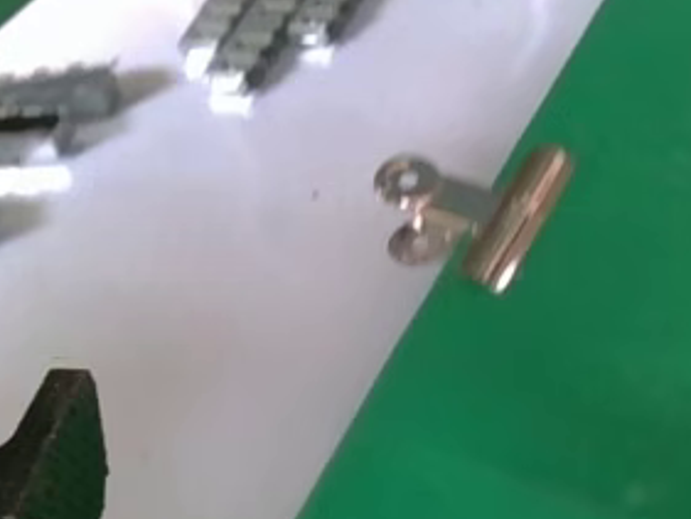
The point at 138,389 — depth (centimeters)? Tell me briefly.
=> The range from the camera to the point at 138,389 is 47.5 centimeters.
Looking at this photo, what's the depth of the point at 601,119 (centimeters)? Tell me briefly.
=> From the viewpoint of this photo, the point at 601,119 is 40.3 centimeters away.
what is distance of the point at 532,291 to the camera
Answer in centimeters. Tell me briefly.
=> The distance between the lens and the point at 532,291 is 34.9 centimeters.
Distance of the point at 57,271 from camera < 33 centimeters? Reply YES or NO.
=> NO
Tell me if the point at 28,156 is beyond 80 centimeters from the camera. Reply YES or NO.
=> NO
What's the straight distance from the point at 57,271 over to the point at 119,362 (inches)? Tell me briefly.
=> Straight-line distance, the point at 57,271 to the point at 119,362: 3.1 inches.
